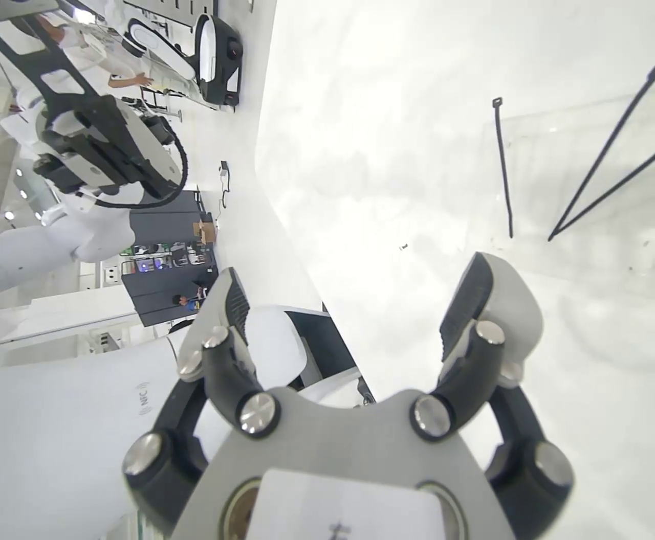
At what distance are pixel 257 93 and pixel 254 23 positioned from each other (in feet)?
1.67

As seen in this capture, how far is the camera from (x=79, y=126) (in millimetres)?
133

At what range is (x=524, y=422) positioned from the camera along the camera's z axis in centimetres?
6.5

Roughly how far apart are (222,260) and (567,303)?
5.23 m

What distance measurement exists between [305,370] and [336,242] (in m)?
0.51

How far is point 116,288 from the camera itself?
444.8 centimetres

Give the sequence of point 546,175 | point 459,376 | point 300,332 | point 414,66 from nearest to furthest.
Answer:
point 459,376 → point 546,175 → point 414,66 → point 300,332

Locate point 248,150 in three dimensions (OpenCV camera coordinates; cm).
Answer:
(-110.6, -114.9, 255.6)

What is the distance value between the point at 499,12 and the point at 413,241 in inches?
7.45

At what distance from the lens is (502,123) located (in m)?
0.18

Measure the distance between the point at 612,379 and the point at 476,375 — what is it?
16.6 cm

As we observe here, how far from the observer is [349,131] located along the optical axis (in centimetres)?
30.5

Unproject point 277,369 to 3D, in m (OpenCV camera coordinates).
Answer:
(-0.122, 0.205, 0.398)

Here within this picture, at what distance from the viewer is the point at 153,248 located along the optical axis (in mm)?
4384

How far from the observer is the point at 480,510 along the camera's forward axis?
0.04 m

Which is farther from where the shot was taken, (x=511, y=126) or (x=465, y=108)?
(x=465, y=108)

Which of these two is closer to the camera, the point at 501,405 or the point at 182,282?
the point at 501,405

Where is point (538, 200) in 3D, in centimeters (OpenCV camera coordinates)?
(13.8, -3.8, 16.5)

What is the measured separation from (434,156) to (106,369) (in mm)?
485

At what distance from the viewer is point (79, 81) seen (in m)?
0.20

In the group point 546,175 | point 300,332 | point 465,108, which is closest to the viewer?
point 546,175

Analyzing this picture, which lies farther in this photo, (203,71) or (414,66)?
(203,71)

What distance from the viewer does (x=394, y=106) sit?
0.25m
